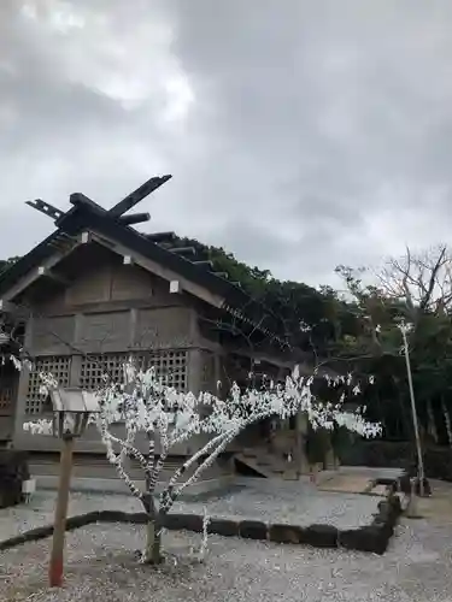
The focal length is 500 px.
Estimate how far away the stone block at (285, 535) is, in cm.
595.7
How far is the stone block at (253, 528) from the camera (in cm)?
611.7
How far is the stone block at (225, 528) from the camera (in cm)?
628.9
